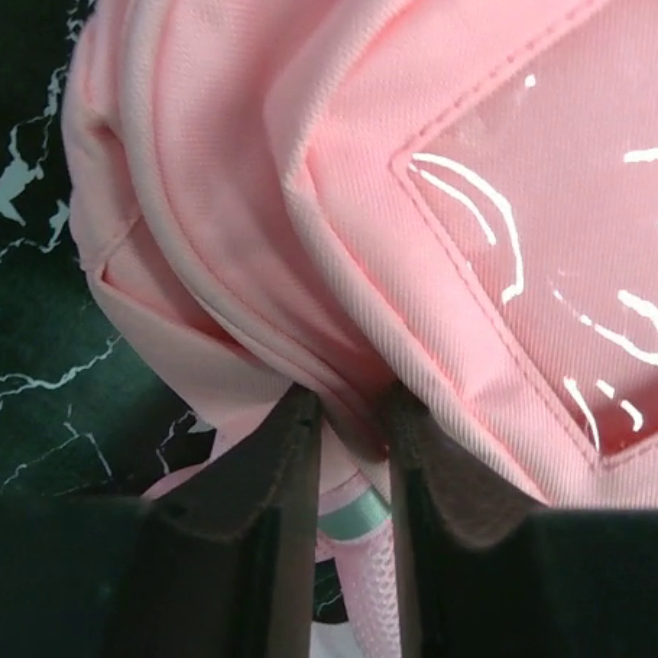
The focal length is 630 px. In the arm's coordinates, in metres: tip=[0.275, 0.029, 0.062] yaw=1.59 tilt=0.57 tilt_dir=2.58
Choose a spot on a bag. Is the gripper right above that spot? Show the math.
Bag: pixel (524, 187)
Where the gripper would land: (351, 391)
Gap right in the image ≈ 0.048 m
Gap up in the image ≈ 0.044 m
Image right, in the arm's axes = (cos(yaw), sin(yaw)) = (cos(1.59), sin(1.59)) = (-0.019, 1.000)
Image up, in the arm's axes = (-sin(yaw), cos(yaw)) = (-1.000, -0.019)
Move = gap right × image right + gap up × image up = 0.048 × (-0.019, 1.000) + 0.044 × (-1.000, -0.019) = (-0.045, 0.047) m
New position = tip + move = (0.275, 0.029) + (-0.045, 0.047) = (0.230, 0.076) m
Length of the move = √((-0.045)² + 0.047²) = 0.065 m
Lined up (within 0.02 m)? 0.065 ≥ 0.02, so no
